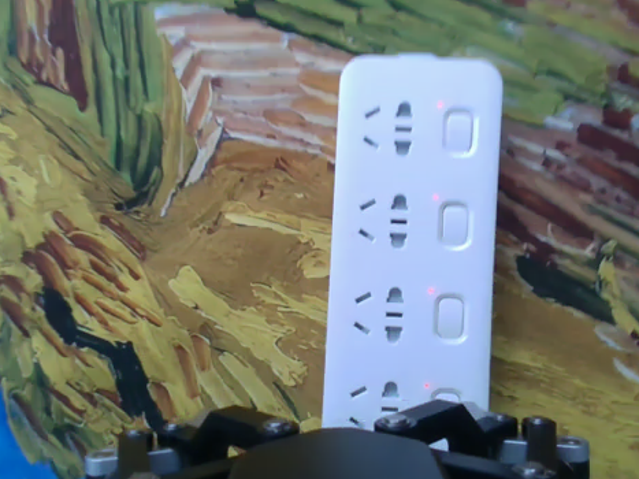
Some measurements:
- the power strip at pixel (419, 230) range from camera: 27.6 centimeters
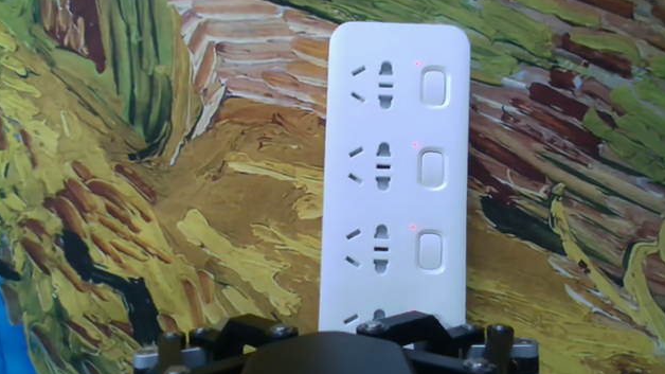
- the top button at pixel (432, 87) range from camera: 24.7 centimeters
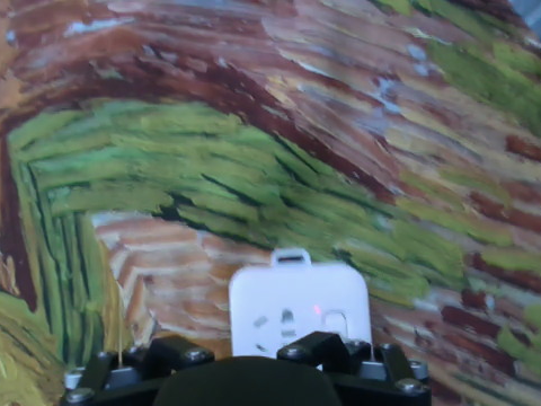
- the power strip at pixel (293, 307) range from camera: 27.6 centimeters
